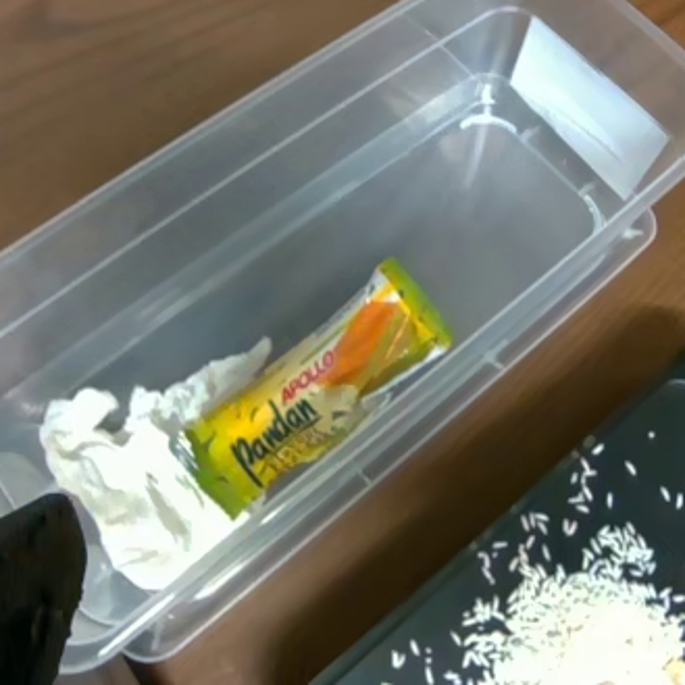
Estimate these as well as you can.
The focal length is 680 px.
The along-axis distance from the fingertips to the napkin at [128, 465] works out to 151 mm.
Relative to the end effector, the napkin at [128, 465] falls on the left.
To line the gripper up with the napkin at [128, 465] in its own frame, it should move 113 mm left and 102 mm down.
